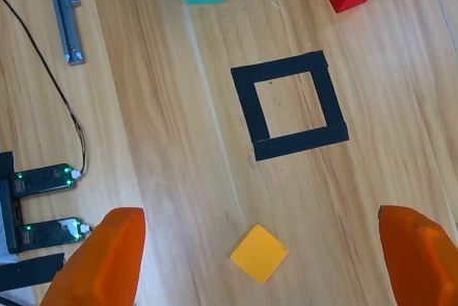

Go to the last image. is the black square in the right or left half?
right
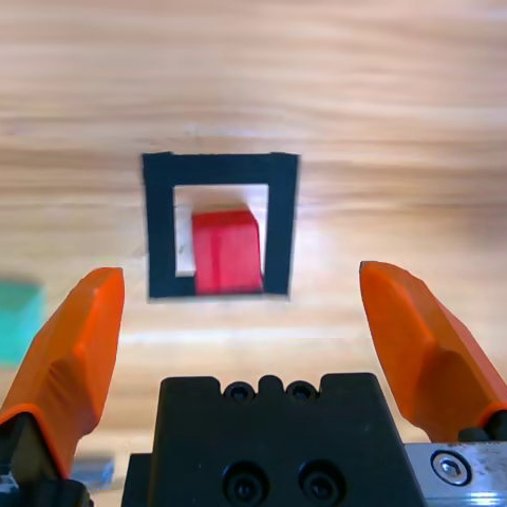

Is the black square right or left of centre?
left
